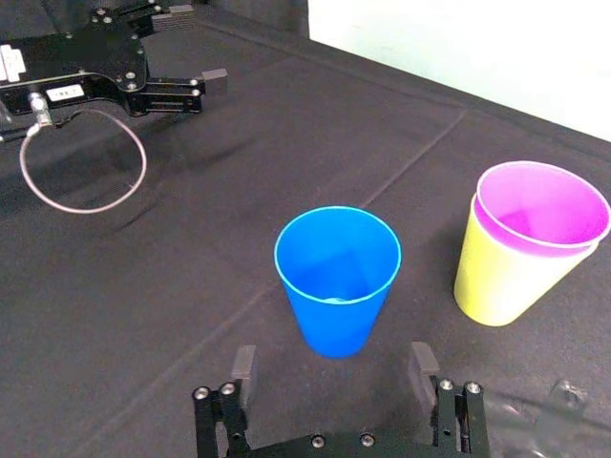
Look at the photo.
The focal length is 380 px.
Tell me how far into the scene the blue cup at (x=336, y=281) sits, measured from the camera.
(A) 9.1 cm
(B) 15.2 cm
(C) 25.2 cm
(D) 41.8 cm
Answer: C
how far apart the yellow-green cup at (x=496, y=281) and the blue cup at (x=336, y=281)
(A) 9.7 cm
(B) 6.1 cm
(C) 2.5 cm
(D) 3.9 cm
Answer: A
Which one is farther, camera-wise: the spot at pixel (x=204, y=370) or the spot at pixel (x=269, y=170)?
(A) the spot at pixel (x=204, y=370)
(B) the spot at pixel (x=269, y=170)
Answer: B
